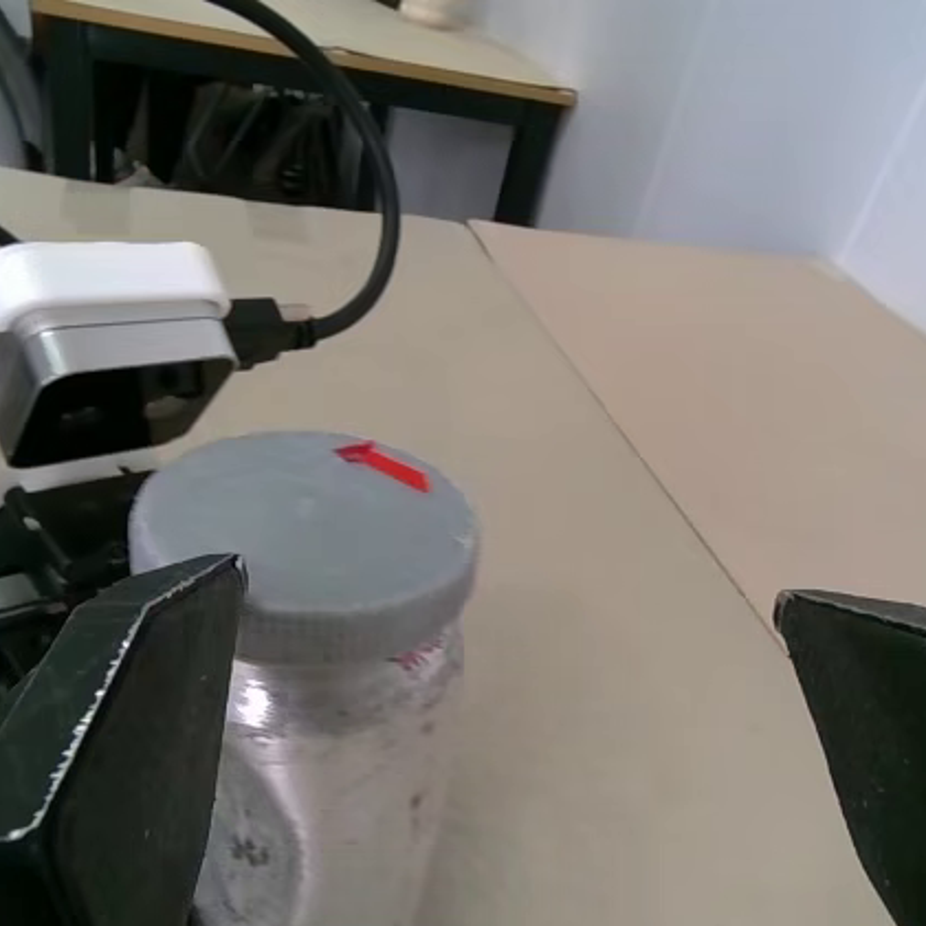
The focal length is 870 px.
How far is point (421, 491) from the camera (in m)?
0.14
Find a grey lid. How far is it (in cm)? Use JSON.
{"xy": [359, 559], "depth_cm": 12.4}
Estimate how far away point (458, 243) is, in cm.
68.1
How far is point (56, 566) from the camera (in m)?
0.17
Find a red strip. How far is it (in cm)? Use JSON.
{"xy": [359, 452], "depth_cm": 14.9}
